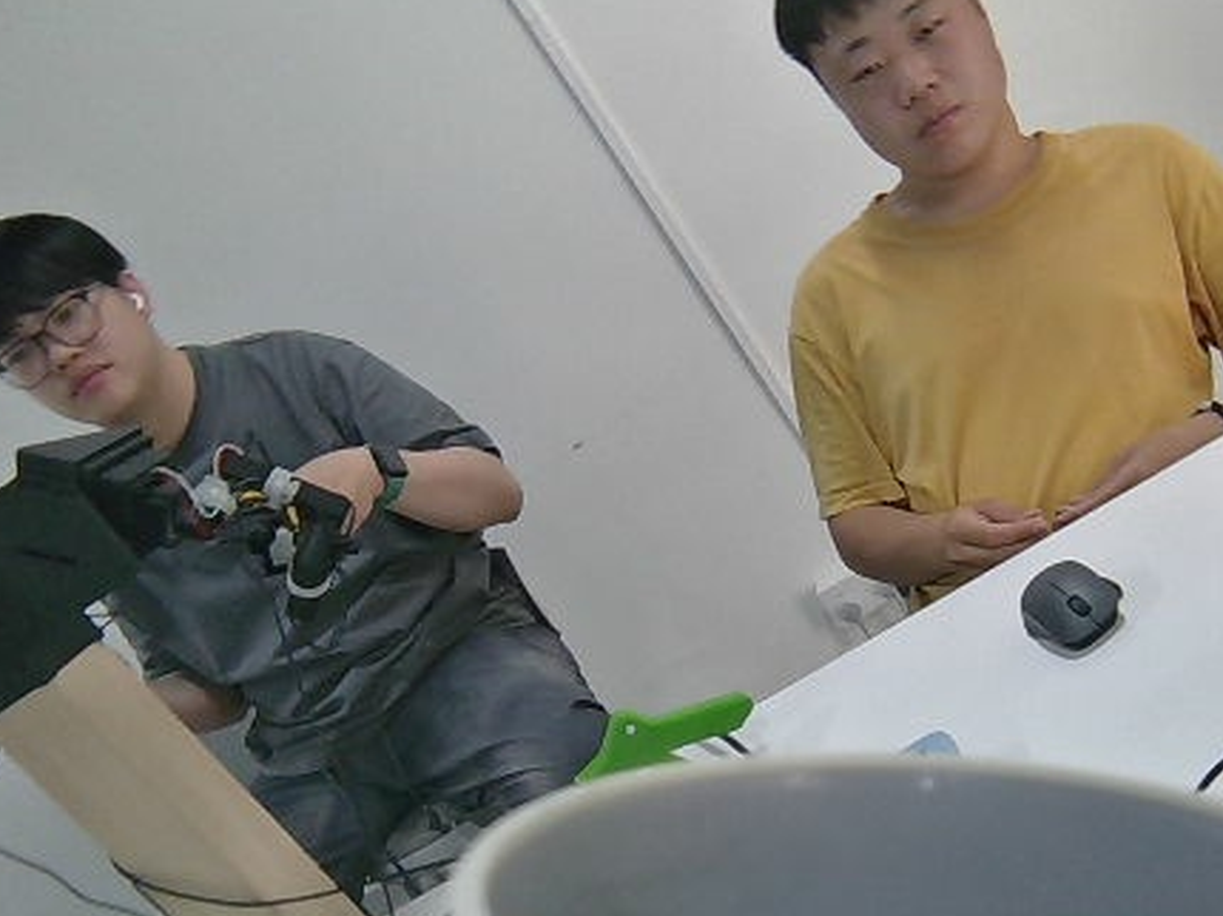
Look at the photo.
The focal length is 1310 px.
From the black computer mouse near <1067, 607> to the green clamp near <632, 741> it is 0.37 m.
